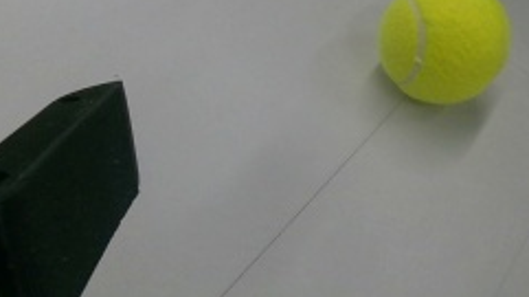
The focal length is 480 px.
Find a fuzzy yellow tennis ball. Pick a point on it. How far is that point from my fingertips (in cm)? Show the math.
Where the fingertips would meet: at (332, 126), depth ≈ 10.8 cm
Fuzzy yellow tennis ball: at (446, 20), depth ≈ 22.2 cm
Ahead = object depth - fingertip depth = 22.2 - 10.8 = 11.4 cm
Right of the fingertips ≈ 5.8 cm
Down from the fingertips ≈ -5.4 cm
Straight-line distance = √(ahead² + right² + down²) = √(11.4² + 5.8² + (-5.4)²) = 13.9 cm
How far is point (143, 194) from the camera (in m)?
0.213
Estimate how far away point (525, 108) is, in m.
0.281
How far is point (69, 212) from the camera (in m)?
0.075
